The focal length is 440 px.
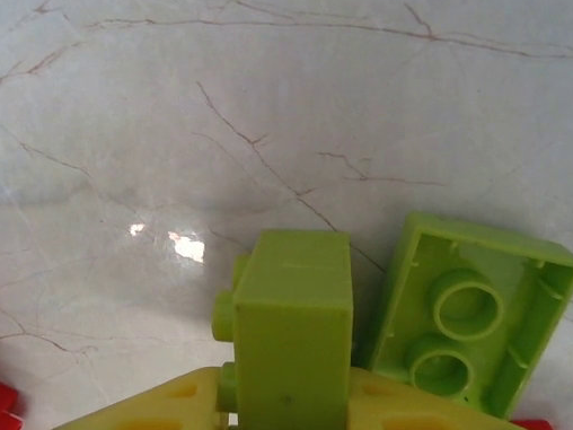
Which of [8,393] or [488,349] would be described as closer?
[488,349]

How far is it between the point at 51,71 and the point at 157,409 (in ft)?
0.232

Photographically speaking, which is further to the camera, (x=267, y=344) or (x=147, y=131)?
(x=147, y=131)

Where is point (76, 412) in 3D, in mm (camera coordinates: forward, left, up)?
(121, 59, -56)

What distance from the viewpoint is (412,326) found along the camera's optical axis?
9.6 centimetres

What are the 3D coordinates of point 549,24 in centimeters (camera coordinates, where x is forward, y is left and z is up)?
(8.1, -4.7, 3.4)

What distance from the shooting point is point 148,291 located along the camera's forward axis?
0.106 meters

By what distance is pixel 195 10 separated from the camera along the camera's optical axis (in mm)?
85

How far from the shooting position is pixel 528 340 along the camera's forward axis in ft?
0.299

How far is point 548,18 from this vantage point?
0.265 feet

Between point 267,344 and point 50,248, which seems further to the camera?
point 50,248

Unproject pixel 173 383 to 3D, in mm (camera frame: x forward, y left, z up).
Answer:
(80, 21, -31)

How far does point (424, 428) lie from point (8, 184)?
10.0cm

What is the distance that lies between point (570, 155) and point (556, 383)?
0.055 m

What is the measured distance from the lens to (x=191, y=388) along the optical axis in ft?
0.260

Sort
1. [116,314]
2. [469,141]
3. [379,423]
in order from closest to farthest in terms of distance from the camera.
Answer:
[379,423]
[469,141]
[116,314]

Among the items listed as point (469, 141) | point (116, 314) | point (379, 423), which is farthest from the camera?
point (116, 314)

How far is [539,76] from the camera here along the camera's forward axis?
0.084 m

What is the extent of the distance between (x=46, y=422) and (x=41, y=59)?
0.100m

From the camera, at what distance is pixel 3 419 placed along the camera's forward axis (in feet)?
0.376

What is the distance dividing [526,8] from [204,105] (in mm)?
62

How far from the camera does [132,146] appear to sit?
95 millimetres

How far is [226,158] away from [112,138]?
2.5 cm
